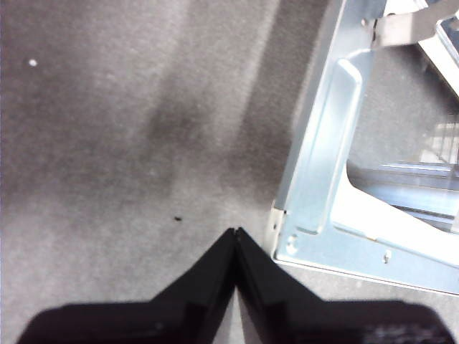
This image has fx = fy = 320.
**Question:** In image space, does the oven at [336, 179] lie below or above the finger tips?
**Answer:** above

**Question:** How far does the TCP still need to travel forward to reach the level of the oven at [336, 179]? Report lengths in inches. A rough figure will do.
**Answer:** 1 in

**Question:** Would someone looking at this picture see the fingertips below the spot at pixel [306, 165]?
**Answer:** yes

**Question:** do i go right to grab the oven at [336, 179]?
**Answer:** yes

